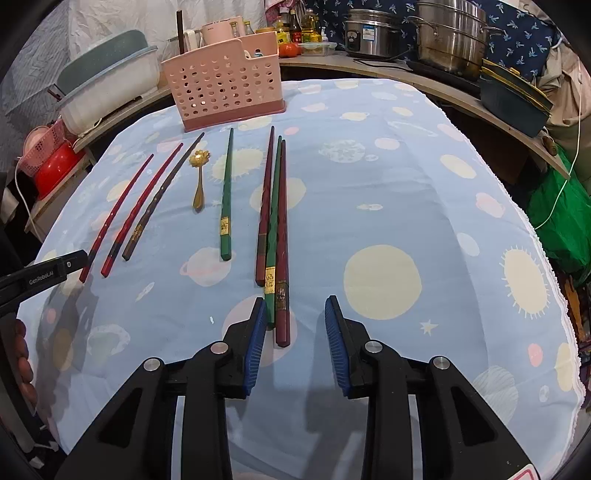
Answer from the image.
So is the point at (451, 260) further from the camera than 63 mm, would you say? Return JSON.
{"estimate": true}
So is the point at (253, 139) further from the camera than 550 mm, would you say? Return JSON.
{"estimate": false}
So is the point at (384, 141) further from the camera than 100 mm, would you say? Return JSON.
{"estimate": true}
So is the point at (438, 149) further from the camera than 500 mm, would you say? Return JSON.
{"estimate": false}
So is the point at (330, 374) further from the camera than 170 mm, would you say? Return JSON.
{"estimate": false}
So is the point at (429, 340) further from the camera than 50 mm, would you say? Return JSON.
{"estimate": true}
